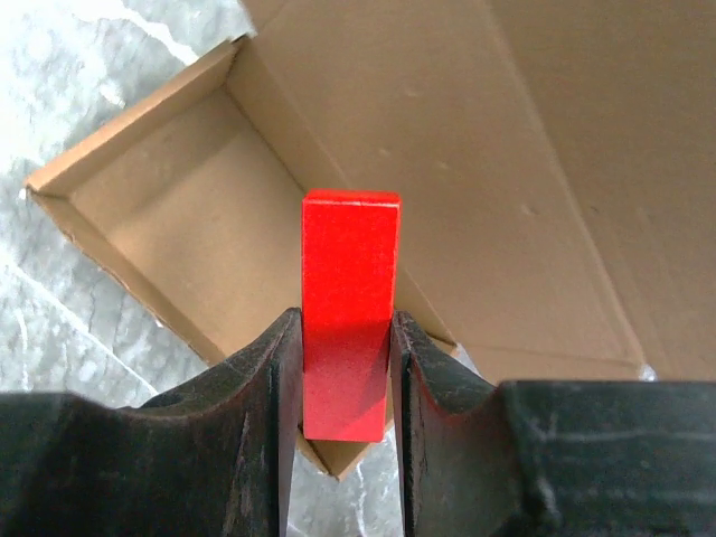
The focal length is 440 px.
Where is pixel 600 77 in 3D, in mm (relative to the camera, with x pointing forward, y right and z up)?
(102, 55, 44)

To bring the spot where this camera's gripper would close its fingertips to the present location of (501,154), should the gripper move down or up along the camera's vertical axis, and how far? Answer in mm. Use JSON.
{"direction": "up", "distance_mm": 51}

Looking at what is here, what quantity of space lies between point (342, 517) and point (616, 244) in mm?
236

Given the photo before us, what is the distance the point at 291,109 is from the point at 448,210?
3.11 inches

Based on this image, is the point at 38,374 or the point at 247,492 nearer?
the point at 247,492

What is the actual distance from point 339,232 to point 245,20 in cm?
15.2

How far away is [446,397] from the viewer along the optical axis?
75mm

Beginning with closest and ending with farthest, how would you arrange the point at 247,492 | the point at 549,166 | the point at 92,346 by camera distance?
the point at 247,492 → the point at 549,166 → the point at 92,346

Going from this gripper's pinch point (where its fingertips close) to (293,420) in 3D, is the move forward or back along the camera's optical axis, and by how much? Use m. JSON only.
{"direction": "back", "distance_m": 0.024}

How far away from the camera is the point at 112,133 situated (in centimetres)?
15.4

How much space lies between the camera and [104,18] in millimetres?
192

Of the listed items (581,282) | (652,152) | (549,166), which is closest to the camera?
(652,152)

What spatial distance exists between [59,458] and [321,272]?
97 mm

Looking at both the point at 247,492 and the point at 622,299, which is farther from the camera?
the point at 622,299

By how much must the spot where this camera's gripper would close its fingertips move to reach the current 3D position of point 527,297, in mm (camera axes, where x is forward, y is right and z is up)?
(19, 65, 5)

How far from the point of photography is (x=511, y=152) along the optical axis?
0.432 ft

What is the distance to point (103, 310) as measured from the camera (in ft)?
0.673

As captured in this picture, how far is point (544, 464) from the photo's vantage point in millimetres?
36

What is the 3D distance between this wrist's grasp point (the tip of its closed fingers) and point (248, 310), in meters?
0.102

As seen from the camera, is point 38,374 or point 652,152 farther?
point 38,374

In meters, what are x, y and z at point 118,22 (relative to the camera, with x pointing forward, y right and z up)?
(0.194, -0.111, 0.108)

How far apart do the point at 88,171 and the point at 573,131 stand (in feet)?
0.600

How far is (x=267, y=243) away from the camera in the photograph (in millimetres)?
232

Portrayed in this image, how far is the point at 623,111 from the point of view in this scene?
104 millimetres

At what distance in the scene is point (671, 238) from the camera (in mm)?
117

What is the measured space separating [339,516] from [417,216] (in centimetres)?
20.3

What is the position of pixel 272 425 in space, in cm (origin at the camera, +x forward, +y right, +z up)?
(9.7, -2.1, -3.6)
